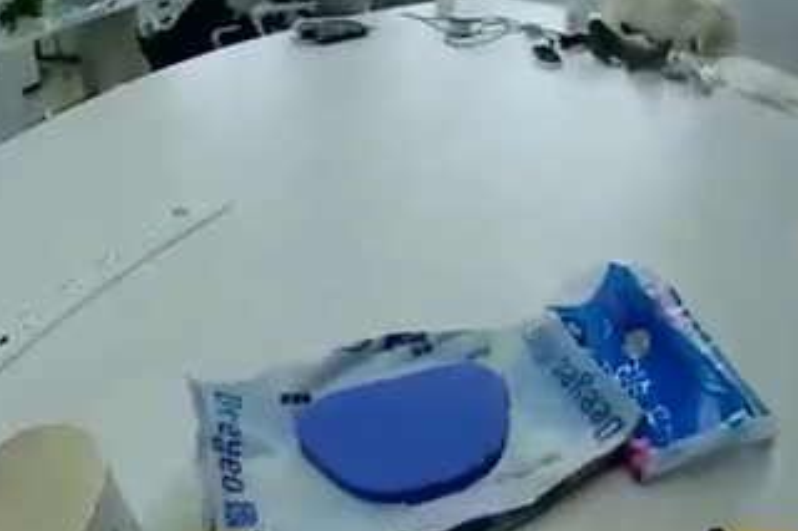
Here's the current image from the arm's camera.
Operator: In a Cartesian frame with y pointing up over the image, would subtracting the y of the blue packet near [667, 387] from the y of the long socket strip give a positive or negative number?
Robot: Positive
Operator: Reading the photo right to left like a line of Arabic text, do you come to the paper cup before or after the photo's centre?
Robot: After
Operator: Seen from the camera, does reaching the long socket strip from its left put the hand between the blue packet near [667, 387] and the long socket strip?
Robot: No
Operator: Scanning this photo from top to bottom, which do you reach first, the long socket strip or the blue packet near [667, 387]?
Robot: The long socket strip
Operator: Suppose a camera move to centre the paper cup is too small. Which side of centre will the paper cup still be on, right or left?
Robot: Left
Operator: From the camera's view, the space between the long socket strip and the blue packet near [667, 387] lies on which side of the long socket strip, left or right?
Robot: Right
